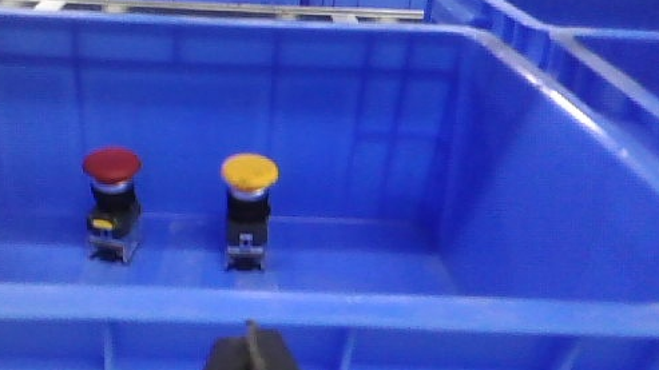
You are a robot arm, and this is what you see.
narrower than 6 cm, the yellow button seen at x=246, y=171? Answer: Yes
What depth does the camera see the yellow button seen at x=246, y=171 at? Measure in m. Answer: Depth: 0.424 m.
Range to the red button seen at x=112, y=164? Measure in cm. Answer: Somewhere near 42.5 cm.
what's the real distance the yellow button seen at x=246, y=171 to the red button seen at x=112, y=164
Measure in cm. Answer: Roughly 8.7 cm in a straight line.
